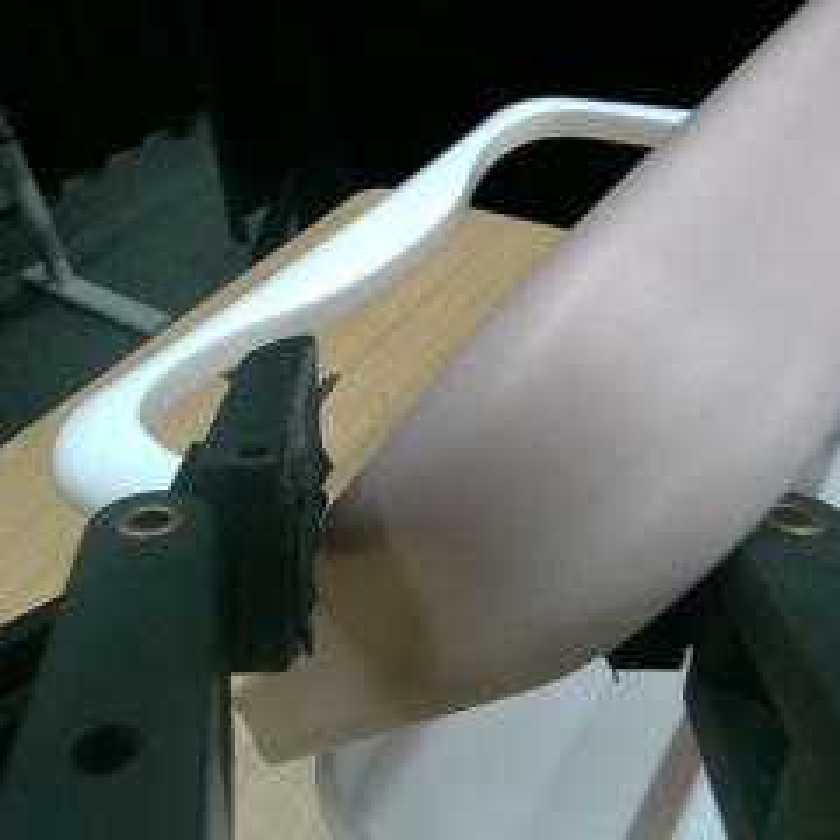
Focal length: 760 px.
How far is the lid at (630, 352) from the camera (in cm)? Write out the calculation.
Real span ≈ 3.2 cm
Endpoints: (541, 263), (776, 498)
Span in pixels = sqrt((776 - 541)^2 + (498 - 263)^2) = 332 px
Distance = focal length * real span / span in pixels = 760 * 3.2 / 332 = 7.3 cm
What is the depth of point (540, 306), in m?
0.074
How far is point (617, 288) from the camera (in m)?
0.073
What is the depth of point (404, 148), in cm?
138.3
